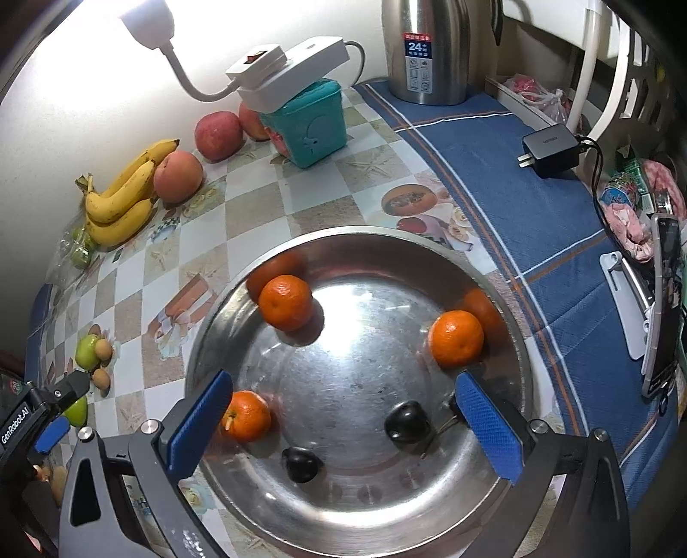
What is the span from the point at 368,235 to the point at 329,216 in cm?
6.8

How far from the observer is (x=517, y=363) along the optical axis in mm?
135

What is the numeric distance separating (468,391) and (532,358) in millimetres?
113

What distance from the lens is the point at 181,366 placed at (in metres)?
0.209

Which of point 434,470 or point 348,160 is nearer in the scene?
point 434,470

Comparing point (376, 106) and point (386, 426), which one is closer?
point (386, 426)

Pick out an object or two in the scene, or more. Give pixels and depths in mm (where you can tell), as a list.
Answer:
- steel bowl (515, 386): 132 mm
- teal box (308, 124): 224 mm
- steel kettle (425, 47)
- white power strip (293, 64)
- black charger (549, 148)

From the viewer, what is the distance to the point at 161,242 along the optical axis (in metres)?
0.277

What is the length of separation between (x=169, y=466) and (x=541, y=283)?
262 millimetres

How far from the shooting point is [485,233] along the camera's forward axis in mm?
206

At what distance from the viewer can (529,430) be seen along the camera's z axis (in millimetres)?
59

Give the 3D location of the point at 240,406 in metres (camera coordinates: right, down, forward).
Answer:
(-0.070, 0.076, 0.159)

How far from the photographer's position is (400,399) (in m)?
0.170

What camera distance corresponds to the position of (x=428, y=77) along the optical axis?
260 mm

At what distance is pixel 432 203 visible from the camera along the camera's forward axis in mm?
226

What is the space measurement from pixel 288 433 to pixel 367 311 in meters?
0.111

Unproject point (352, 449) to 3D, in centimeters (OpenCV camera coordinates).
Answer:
(0.7, 10.8, 16.2)
